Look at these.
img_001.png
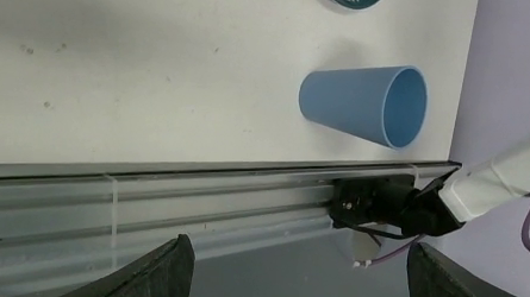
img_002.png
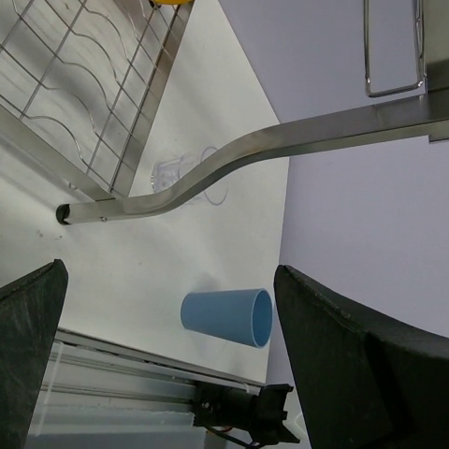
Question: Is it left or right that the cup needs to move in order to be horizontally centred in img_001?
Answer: Left

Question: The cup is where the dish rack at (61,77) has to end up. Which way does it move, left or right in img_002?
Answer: Right

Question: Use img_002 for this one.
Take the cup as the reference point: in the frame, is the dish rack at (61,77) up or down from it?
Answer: Up

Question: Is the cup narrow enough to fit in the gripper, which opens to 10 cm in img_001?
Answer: Yes

